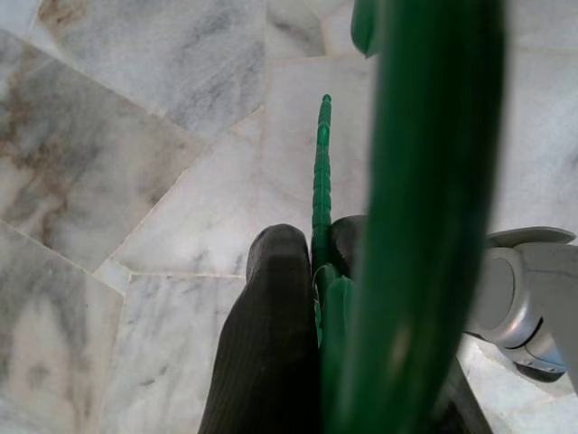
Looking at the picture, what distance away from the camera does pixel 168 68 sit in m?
0.65

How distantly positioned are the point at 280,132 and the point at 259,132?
3.7 centimetres

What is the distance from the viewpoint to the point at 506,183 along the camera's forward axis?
2.018ft

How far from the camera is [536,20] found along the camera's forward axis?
0.59 metres

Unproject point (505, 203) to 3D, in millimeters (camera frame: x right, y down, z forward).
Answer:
(359, -24, 623)

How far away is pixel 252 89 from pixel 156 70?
0.18 metres

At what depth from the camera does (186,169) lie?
661 millimetres

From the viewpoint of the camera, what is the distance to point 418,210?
0.11 metres

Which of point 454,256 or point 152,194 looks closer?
point 454,256

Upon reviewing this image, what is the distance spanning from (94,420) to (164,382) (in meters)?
0.18

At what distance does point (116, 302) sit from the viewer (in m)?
0.70

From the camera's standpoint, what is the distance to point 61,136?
26.63 inches

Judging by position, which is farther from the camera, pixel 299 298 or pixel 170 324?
pixel 170 324

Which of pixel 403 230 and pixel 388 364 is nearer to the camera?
pixel 388 364

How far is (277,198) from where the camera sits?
65.2 cm

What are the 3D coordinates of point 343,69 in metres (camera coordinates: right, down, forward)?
(0.084, -0.253, 0.622)

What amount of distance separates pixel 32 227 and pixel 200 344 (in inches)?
15.47

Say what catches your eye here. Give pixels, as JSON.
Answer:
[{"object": "green hanger", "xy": [425, 181]}]
